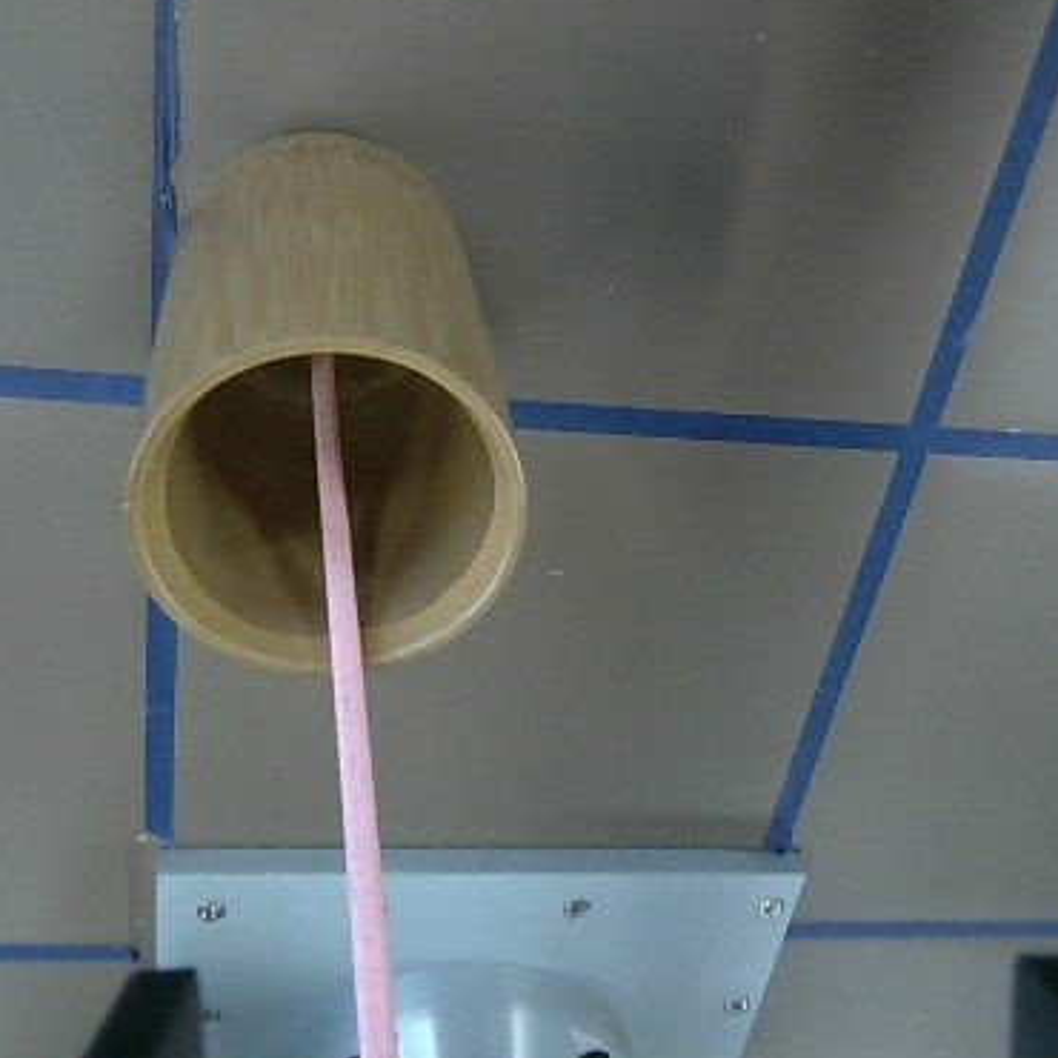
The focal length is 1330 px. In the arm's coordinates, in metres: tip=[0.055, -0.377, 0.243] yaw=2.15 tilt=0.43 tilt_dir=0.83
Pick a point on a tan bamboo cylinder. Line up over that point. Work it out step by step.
Tan bamboo cylinder: at (318, 241)
Going straight down, the gripper lands at: (481, 474)
Gap right in the picture ~ -0.029 m
Gap up in the picture ~ 0.037 m
Picture right, in the arm's axes = (cos(yaw), sin(yaw)) = (cos(2.15), sin(2.15)) = (-0.547, 0.837)
Picture up, in the arm's axes = (-sin(yaw), cos(yaw)) = (-0.837, -0.547)
Move = gap right * picture right + gap up * picture up = -0.029 * (-0.547, 0.837) + 0.037 * (-0.837, -0.547) = (-0.015, -0.045) m
Goal = tip + move = (0.055, -0.377) + (-0.015, -0.045) = (0.040, -0.422) m
Distance to move = sqrt((-0.015)**2 + (-0.045)**2) = 0.047 m
Lined up already (within 0.02 m)? 0.047 >= 0.02, so no
